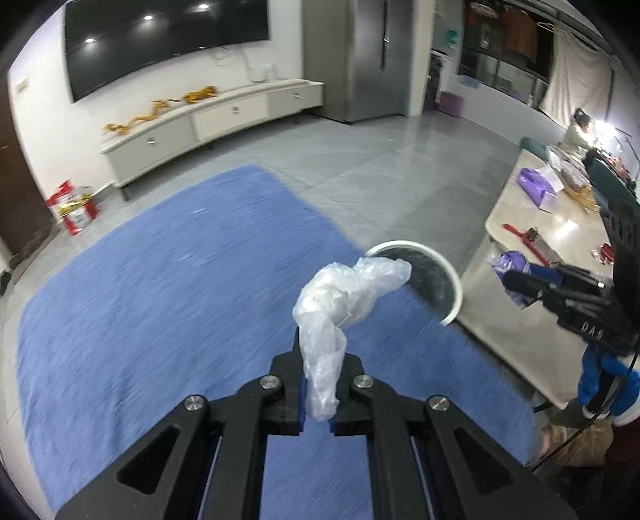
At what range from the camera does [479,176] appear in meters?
1.43

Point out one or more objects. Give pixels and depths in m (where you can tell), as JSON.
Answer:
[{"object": "blue rug", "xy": [160, 303], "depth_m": 0.236}, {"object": "fridge", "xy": [360, 59]}, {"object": "TV cabinet", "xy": [207, 120], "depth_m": 1.321}, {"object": "bin", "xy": [424, 271], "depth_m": 0.593}, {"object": "crumpled clear plastic bag", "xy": [343, 296]}, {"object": "beige table", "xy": [532, 256]}]

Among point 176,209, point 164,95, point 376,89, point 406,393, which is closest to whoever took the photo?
point 406,393

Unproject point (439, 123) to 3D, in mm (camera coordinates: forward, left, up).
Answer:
(2237, -1443, 1718)

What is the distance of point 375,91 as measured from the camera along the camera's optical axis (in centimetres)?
177.9

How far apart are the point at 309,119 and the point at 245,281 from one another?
2.21 metres

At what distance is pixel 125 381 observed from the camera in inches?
6.95

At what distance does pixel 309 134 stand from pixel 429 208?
112.9 centimetres

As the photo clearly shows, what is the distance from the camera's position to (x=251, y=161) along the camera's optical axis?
4.641 feet

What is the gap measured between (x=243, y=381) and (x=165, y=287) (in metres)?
0.15

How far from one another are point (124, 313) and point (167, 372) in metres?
0.10

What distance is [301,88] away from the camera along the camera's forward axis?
1630 mm

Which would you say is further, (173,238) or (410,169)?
(410,169)

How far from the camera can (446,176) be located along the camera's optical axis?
1364mm

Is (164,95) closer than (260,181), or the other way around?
(260,181)

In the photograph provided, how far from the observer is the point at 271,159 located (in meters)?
1.42

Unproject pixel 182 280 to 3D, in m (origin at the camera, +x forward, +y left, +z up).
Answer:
(0.257, 0.157, -0.012)

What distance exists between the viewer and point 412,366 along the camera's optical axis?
199 millimetres
